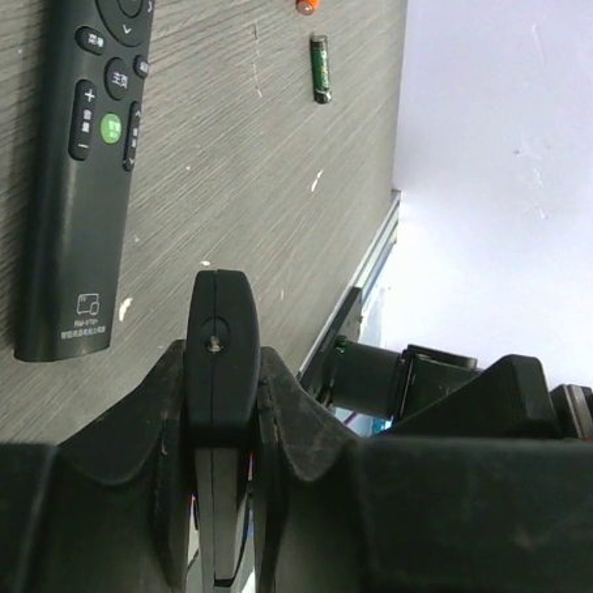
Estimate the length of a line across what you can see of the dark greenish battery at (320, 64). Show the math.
Physical span ≈ 4.2 cm
Edge pixels: (318, 37), (323, 104)
Span in the image = sqrt((323 - 318)^2 + (104 - 37)^2) = 67 px
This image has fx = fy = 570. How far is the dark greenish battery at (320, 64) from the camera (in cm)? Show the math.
Distance from the camera = focal length * physical span / span in the image = 570 * 4.2 / 67 = 35.7 cm
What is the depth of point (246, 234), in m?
0.316
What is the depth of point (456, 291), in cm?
77.0
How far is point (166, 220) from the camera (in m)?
0.237
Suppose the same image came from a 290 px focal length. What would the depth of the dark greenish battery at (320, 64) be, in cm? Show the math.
Distance from the camera = focal length * physical span / span in the image = 290 * 4.2 / 67 = 18.2 cm
